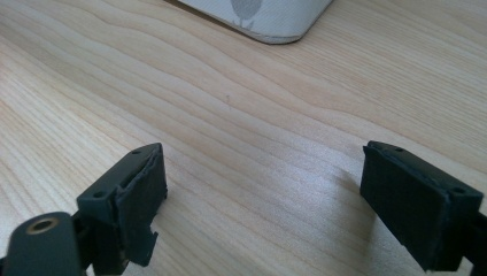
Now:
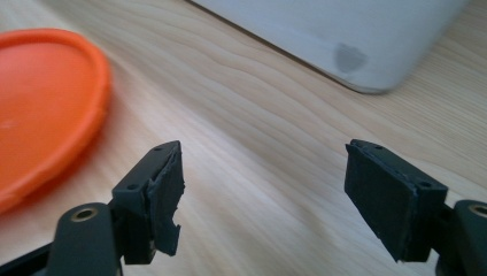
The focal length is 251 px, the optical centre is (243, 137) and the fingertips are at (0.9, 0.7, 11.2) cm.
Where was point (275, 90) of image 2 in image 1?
[171, 47]
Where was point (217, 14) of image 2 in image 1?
out of view
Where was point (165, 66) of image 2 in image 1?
[37, 28]
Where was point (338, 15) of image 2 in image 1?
out of view
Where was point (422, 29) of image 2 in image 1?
out of view
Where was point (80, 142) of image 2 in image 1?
out of view
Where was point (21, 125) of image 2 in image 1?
out of view
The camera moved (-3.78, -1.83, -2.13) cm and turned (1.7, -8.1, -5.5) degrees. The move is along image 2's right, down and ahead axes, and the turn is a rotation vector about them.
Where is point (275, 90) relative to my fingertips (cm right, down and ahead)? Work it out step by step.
In image 1: (171, 47)
Lens distortion: small
With the camera's turn undone = (171, 47) rotated by (-1.7, 8.1, 5.5) degrees = (217, 53)
Shift in x = 217 - 275 = -58 px
Pixels from centre = 217 - 243 = -26 px
Depth = (focal length * move right - pixels from centre * move ahead) / shift = (251 * (-3.78) - (-26) * (-2.13)) / (-58) = (-948.78 - 55.38) / (-58) = -1004.16 / (-58) = 17.3 cm
Right of the camera = (x - centre x) * depth / focal length = (275 - 243) * 17.3 / 251 = 2.2 cm
Down from the camera = (y - centre y) * depth / focal length = (90 - 137) * 17.3 / 251 = -3.2 cm
From the fingertips = (right, down, depth) - fingertips = (2.2, -3.2, 17.3) - (0.9, 0.7, 11.2) = (1.3, -3.9, 6.1) cm
Would the fingertips close on that exact spot? no
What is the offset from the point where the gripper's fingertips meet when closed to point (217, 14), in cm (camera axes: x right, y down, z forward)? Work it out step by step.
In image 1: out of view, so can't triangulate
Depth by eye ~ 21.6 cm
Right of the camera = (x - centre x) * depth / focal length = (217 - 243) * 21.6 / 251 = -2.2 cm
Down from the camera = (y - centre y) * depth / focal length = (14 - 137) * 21.6 / 251 = -10.6 cm
From the fingertips = (right, down, depth) - fingertips = (-2.2, -10.6, 21.6) - (0.9, 0.7, 11.2) = (-3.1, -11.3, 10.4) cm
Would the fingertips close on that exact spot? no
